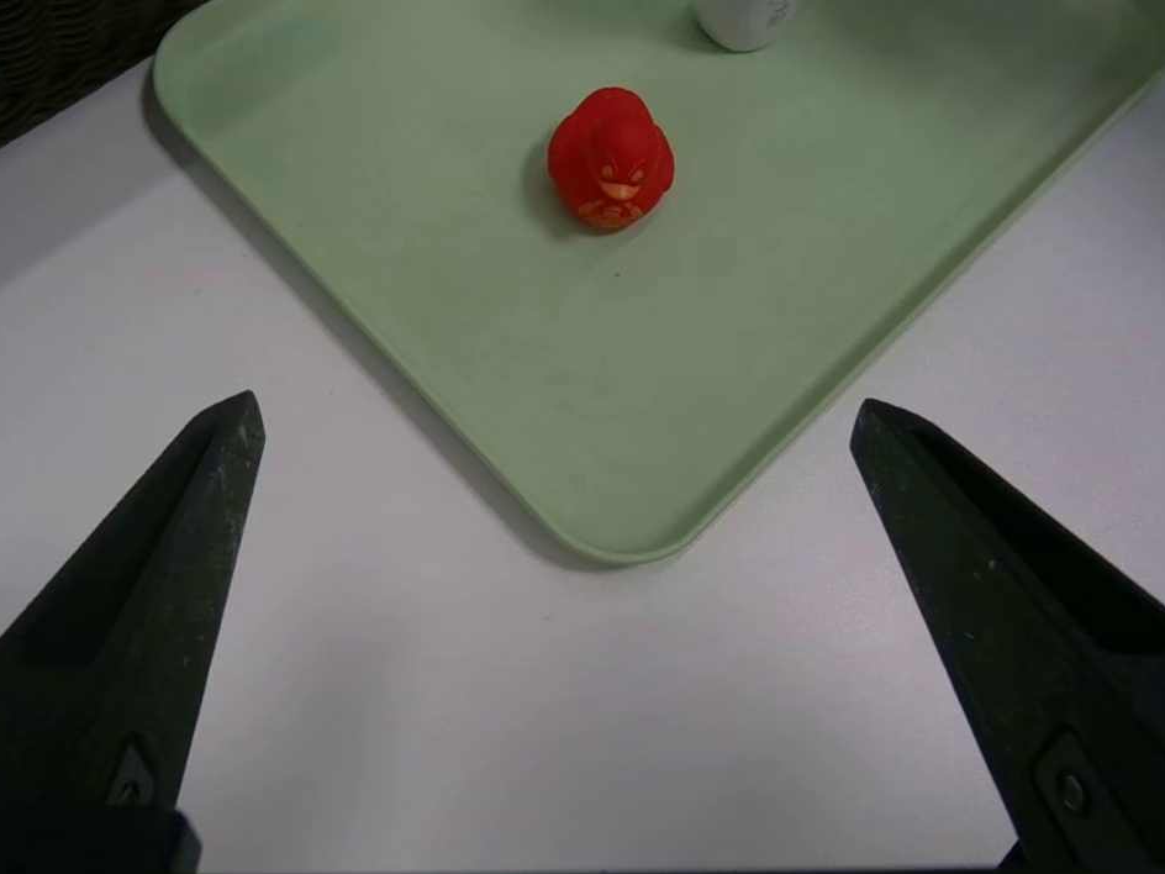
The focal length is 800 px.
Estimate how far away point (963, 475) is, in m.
0.098
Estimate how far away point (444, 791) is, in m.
0.243
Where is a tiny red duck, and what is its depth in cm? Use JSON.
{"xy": [612, 162], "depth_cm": 27.0}
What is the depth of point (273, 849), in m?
0.234
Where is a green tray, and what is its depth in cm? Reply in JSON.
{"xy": [628, 359], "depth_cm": 28.8}
